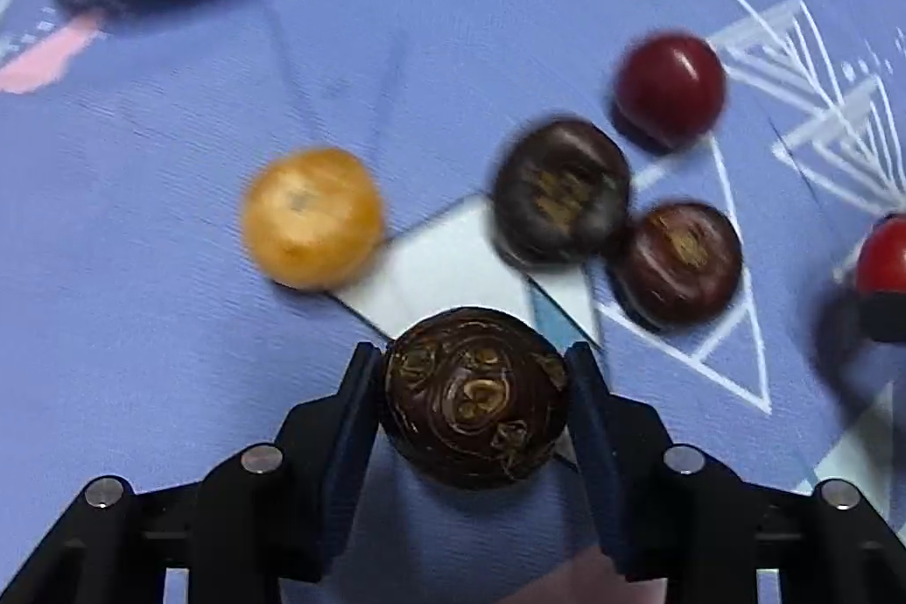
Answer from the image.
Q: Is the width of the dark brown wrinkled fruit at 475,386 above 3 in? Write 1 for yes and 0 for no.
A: 0
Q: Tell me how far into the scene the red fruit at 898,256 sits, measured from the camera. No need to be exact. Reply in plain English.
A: The depth is 5 in.
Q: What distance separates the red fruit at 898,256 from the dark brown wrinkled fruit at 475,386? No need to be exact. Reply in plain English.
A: Roughly 5 in in a straight line.
